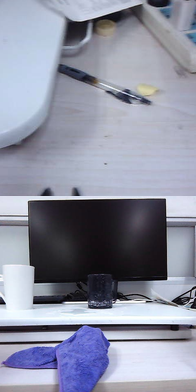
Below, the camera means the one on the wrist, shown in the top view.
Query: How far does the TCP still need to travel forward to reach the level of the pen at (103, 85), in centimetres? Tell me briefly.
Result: Estimated 22.5 cm.
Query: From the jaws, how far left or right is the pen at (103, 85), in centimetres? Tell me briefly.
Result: 2.3 cm right, approximately.
